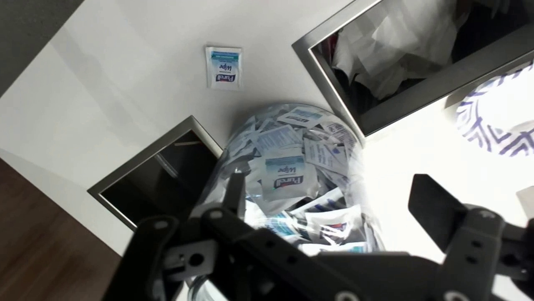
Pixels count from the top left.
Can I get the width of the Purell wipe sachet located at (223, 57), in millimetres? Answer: It measures about 49 millimetres.
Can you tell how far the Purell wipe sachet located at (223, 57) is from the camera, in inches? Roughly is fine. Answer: The camera is 16 inches from the Purell wipe sachet located at (223, 57).
